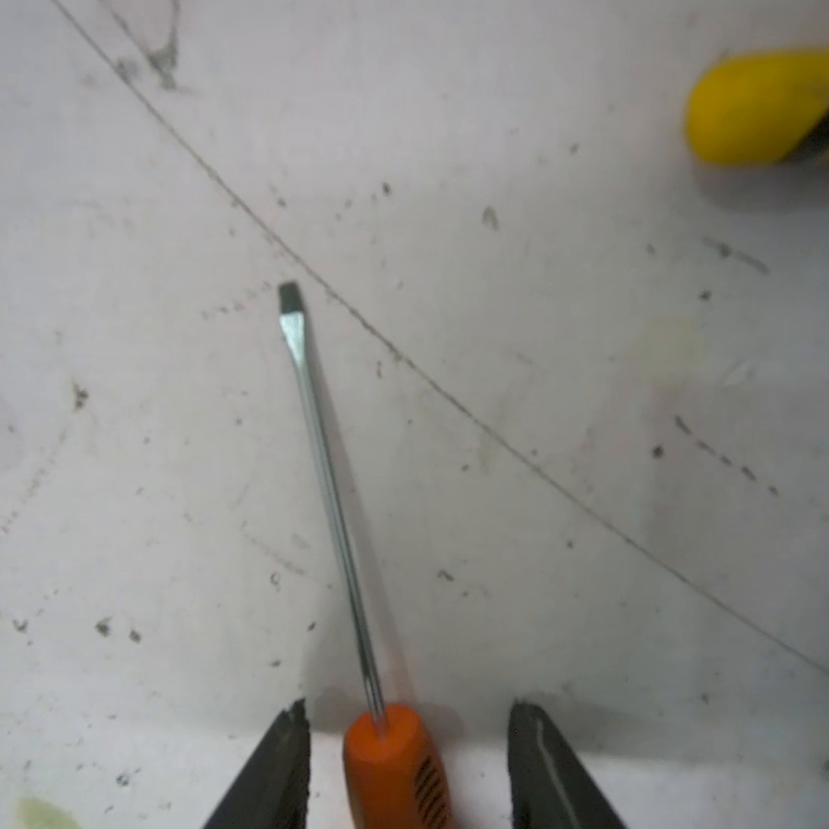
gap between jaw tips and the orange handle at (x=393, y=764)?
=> 6 millimetres
